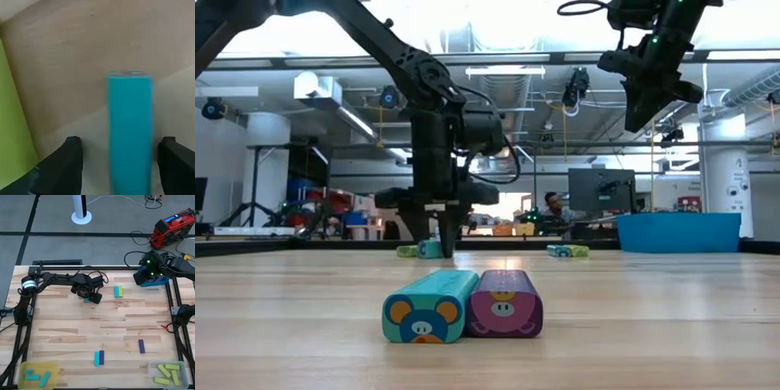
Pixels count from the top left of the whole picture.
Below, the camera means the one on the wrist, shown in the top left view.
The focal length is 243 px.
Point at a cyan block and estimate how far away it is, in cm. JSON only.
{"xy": [130, 148], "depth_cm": 8.7}
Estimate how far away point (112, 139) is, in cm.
8.6
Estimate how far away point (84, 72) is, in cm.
9.7
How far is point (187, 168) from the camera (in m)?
0.08
